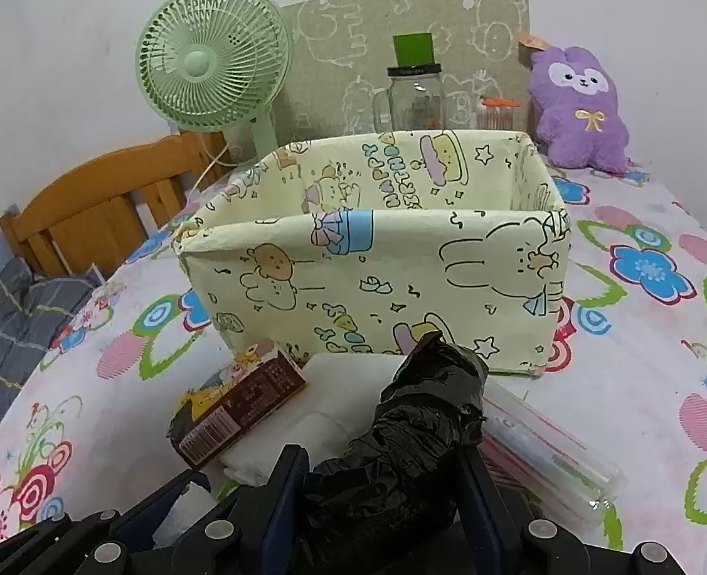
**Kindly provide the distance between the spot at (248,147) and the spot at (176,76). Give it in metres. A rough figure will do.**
Close to 0.29 metres.

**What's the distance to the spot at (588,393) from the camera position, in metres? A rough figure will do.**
Its depth is about 0.18 metres.

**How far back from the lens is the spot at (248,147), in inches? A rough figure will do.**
I'd estimate 28 inches.

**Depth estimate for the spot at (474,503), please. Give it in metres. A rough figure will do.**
Depth: 0.08 metres.

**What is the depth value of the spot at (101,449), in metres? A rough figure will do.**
0.21 metres, roughly.

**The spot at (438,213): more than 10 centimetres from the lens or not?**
Yep

